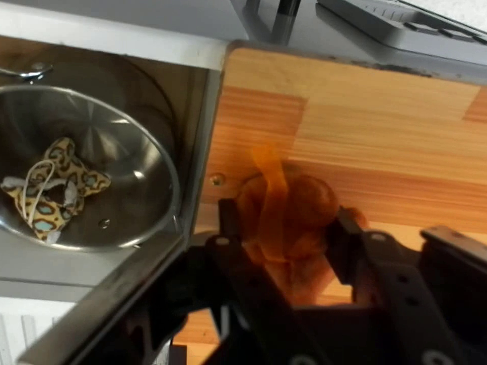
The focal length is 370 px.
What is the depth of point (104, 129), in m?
0.238
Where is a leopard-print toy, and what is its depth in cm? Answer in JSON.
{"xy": [63, 188], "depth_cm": 23.8}
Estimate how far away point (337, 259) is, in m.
0.134
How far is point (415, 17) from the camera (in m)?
0.337
